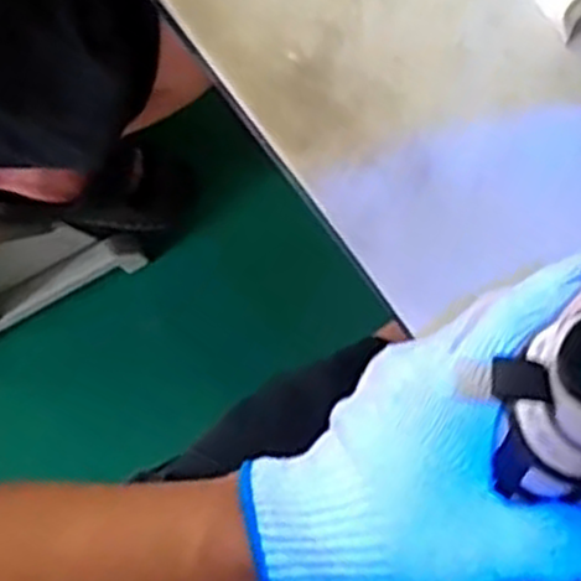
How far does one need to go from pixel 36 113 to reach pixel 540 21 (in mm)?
408

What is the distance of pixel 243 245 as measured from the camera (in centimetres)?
130.4

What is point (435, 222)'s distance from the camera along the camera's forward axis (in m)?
0.510

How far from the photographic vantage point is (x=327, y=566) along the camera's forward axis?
1.324 ft

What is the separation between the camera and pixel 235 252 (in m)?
1.308

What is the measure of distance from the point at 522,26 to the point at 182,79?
373 mm

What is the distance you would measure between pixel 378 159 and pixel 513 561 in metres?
0.222

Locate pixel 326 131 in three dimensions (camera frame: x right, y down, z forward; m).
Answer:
(0.020, -0.088, 0.522)

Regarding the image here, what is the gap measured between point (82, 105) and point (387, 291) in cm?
37.2

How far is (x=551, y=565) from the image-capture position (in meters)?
0.393

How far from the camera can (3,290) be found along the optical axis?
1.212 m

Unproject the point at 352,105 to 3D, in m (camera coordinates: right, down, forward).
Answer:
(0.034, -0.103, 0.524)

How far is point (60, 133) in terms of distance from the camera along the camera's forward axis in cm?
78.6

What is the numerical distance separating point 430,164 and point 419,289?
6.8cm

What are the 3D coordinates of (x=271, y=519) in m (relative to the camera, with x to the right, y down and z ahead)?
(-0.006, 0.092, 0.413)

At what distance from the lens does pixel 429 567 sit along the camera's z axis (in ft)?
1.291

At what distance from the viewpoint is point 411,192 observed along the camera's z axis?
0.511m
